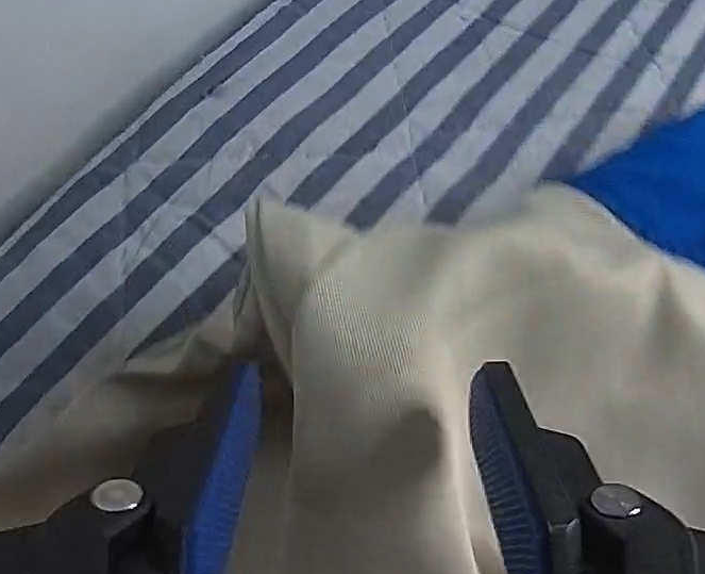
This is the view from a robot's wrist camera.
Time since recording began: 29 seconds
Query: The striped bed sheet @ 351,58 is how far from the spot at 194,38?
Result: 8.7 centimeters
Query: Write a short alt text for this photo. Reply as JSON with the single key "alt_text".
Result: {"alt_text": "An open two-fingered gripper reaching toward rumpled fabric on a striped surface."}
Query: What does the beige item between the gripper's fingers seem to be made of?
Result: It seems to be made of a smooth woven fabric with a slight sheen.
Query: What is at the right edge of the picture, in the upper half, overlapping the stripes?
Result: It looks like a piece of bright blue cloth.
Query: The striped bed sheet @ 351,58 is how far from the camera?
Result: 25.3 centimeters
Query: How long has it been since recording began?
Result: It has been 29 seconds since recording began.
